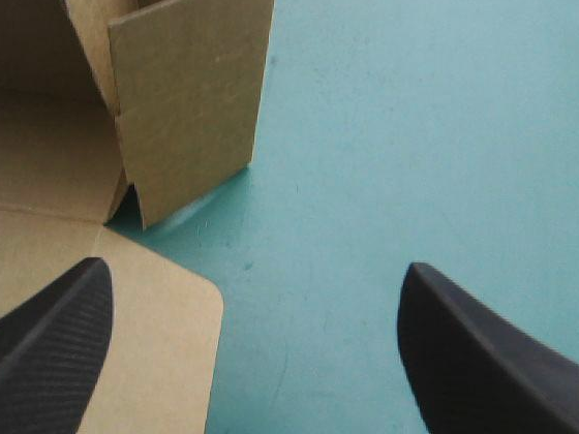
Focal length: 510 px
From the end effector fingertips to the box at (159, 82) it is 16.1 cm.
